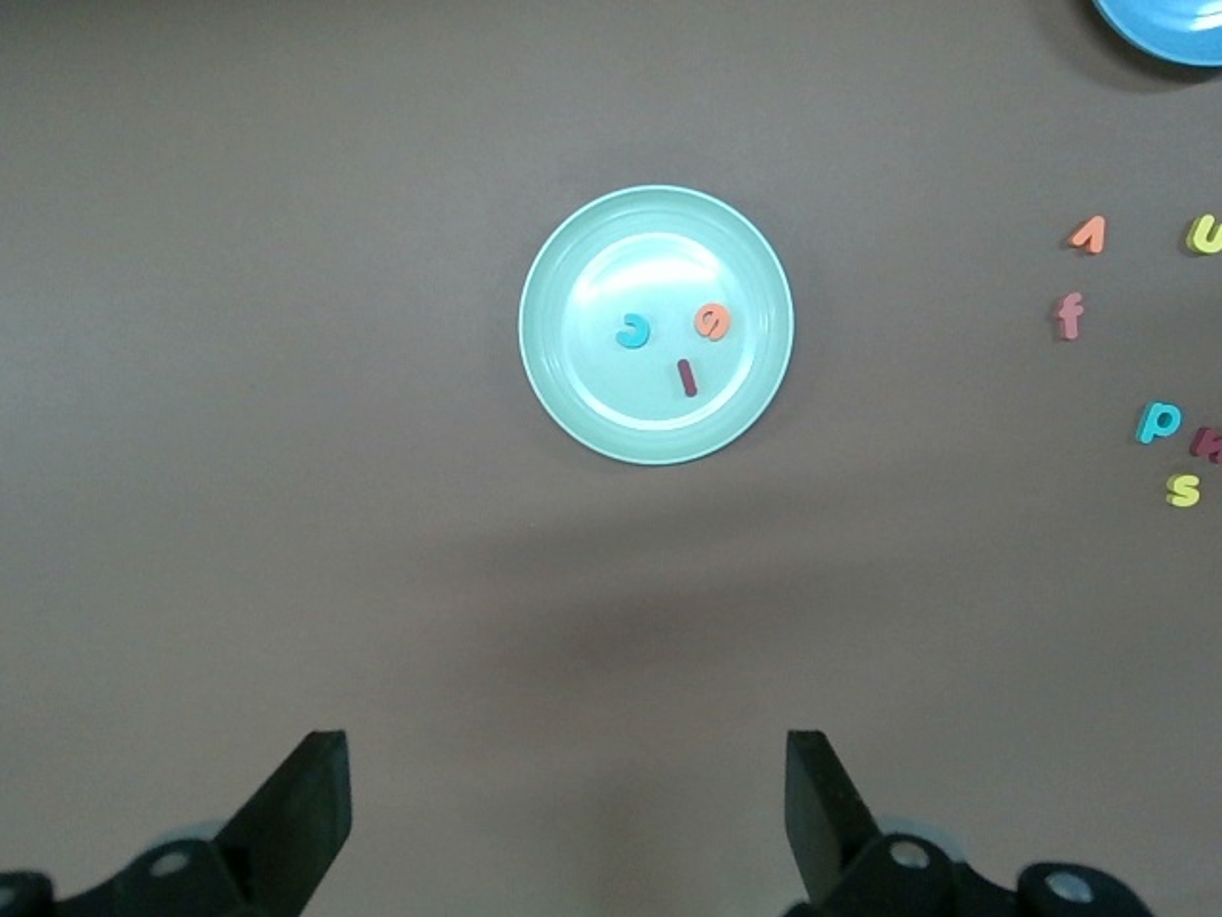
How wide must the gripper open to fit around the round pale mint-green plate at (652, 253)? Answer in centimeters. Answer in a sentence.
Answer: Edge to edge, the round pale mint-green plate at (652, 253) spans 19.6 cm.
